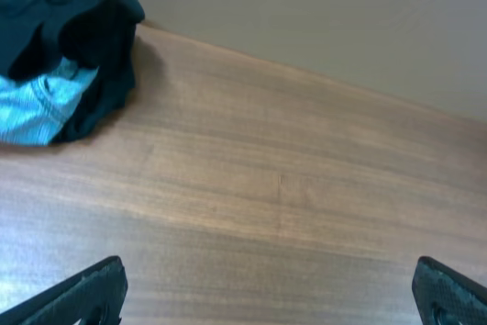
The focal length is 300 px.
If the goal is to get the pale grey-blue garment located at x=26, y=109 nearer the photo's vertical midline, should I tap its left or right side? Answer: Left.
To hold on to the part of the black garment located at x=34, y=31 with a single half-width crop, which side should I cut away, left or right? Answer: Right.
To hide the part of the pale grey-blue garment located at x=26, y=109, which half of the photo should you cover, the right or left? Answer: Left.
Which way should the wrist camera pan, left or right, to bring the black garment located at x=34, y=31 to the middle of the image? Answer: Left.
